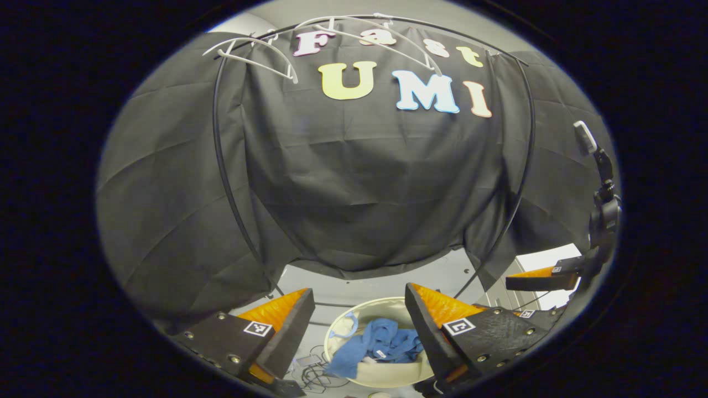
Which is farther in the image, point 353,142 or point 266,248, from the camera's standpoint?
point 266,248

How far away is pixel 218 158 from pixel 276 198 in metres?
0.586

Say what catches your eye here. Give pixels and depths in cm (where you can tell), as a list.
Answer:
- blue garment (378, 346)
- round cream laundry hamper (338, 330)
- black rail (218, 139): 35.2 cm

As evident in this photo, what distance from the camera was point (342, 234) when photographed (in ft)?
3.357

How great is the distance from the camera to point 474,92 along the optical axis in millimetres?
685

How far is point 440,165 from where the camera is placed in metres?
0.861

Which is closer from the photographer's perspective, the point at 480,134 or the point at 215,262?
the point at 215,262

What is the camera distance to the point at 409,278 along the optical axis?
980 mm

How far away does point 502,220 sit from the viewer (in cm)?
88.1

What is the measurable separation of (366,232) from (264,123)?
36.31 inches

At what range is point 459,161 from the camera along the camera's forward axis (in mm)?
861

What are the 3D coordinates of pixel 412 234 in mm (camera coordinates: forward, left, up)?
(1035, -363, -232)

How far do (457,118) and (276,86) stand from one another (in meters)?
1.033

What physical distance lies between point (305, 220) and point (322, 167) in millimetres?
367

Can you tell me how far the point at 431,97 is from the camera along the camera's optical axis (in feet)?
2.404

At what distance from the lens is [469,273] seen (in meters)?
0.913

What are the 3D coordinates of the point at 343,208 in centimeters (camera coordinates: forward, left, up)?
(94.8, 5.4, -4.2)

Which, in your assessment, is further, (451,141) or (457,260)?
(457,260)
